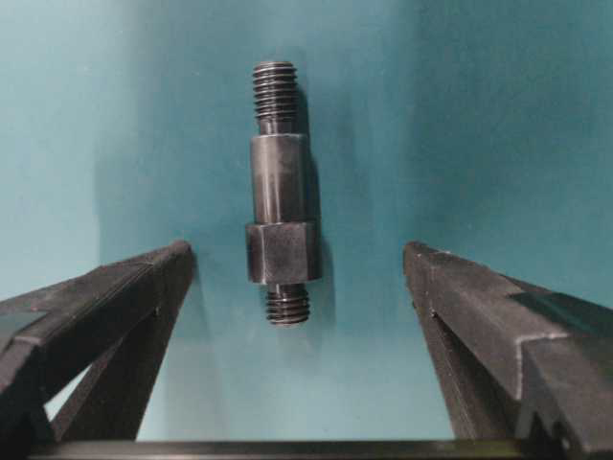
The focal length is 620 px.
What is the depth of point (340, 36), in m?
0.17
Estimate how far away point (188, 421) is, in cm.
17.5
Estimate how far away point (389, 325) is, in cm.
17.8
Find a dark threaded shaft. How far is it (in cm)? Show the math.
Position in the image: (285, 299)
Opposite edges: (267, 305), (308, 304)
Size in the image = √((308 - 267)² + (305 - 304)²) = 41 px
Actual size ≈ 1.1 cm
Depth = focal length · actual size / size in the image = 620 · 1.1 / 41 = 16.6 cm
